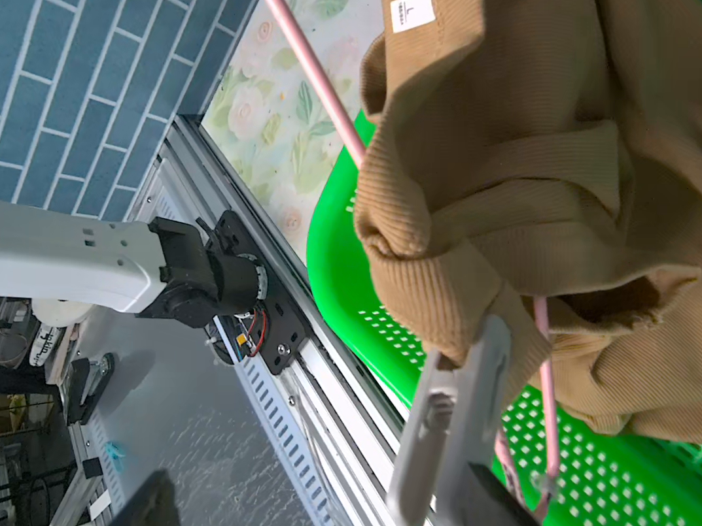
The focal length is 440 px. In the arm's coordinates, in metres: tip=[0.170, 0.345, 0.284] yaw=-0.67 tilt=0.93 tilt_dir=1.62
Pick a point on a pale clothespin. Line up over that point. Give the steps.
Pale clothespin: at (441, 426)
Spot straight below the gripper: (558, 385)
Gap right in the image ≈ 0.018 m (measured parallel to the ground, though from here the point appears left of the landing spot)
Gap up in the image ≈ 0.010 m (measured parallel to the ground, though from here the point appears below the landing spot)
Image right, in the arm's axes = (cos(yaw), sin(yaw)) = (cos(-0.67), sin(-0.67)) = (0.784, -0.621)
Image up, in the arm's axes = (-sin(yaw), cos(yaw)) = (0.621, 0.784)
Move = gap right * image right + gap up * image up = 0.018 * (0.784, -0.621) + 0.010 * (0.621, 0.784) = (0.020, -0.003) m
Target = tip + move = (0.170, 0.345) + (0.020, -0.003) = (0.190, 0.342) m
Distance to move = sqrt(0.020^2 + (-0.003)^2) = 0.02022 m
Lined up before the move (within 0.02 m)? 0.02022 >= 0.02, so no
